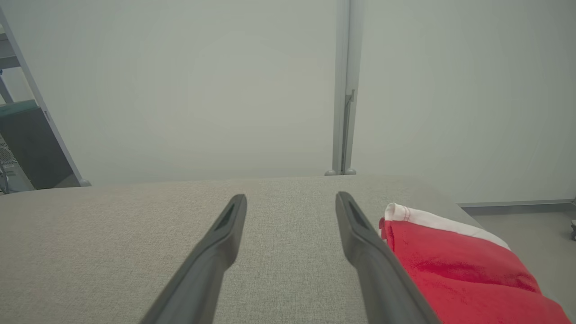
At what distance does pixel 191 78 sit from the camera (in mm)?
658

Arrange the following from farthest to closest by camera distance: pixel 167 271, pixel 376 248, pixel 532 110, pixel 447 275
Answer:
pixel 532 110 → pixel 167 271 → pixel 447 275 → pixel 376 248

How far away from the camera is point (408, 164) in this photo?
0.764m

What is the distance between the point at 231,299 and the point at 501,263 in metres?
0.262

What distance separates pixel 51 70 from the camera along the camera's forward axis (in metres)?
0.658

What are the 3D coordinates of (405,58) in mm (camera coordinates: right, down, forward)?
(335, -342, 611)

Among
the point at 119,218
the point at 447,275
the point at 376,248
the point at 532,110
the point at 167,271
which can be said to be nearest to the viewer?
the point at 376,248

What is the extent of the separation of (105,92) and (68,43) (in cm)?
15.8

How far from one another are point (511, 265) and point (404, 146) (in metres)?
0.596

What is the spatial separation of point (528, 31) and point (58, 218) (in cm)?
117.6

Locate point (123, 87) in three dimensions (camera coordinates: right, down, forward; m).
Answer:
(-0.504, -0.287, 0.678)

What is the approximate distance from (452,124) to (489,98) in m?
0.123

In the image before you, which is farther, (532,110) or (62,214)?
(532,110)

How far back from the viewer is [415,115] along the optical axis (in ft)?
2.250

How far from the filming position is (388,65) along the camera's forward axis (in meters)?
0.623

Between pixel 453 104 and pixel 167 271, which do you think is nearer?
pixel 167 271

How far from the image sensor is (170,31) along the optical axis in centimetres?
60.3

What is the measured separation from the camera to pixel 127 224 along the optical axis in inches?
13.30

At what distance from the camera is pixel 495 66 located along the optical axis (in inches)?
24.02

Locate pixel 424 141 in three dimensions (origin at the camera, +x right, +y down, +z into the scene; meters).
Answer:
(0.456, -0.126, 0.725)

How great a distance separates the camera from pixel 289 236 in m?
0.299

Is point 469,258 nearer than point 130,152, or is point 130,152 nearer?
point 469,258

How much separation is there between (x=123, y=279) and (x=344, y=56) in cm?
68.4
